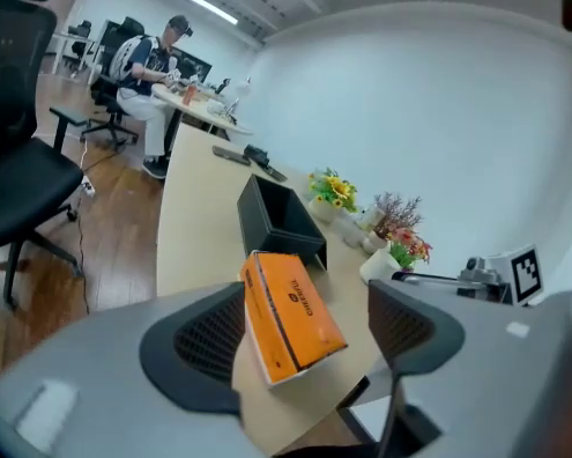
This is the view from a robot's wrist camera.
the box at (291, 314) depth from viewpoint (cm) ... 19.4
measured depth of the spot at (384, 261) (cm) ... 43.8
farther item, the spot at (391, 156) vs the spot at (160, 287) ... spot at (391, 156)
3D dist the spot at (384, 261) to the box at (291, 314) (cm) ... 35.8
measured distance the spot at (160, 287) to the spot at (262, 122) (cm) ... 261.4
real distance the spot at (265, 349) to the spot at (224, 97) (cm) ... 500.3
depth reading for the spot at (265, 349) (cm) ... 18.7
